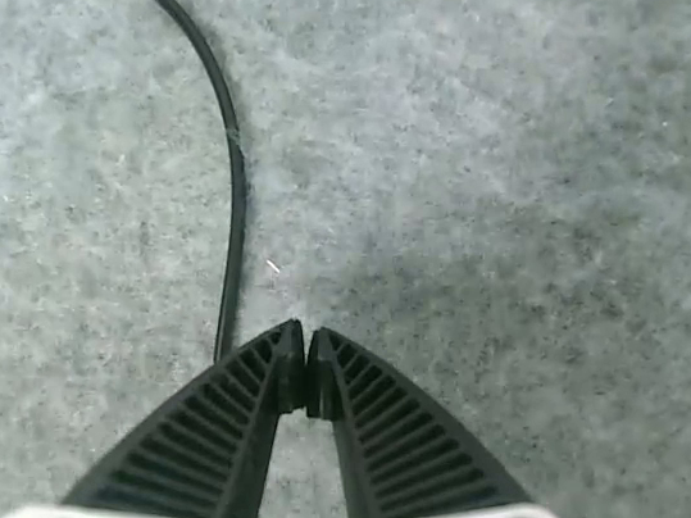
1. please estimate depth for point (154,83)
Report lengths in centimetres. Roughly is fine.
17 cm
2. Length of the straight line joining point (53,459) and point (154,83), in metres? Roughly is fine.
0.11 m
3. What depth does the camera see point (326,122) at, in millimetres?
169 mm
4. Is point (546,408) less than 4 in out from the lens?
No
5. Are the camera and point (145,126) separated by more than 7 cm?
Yes
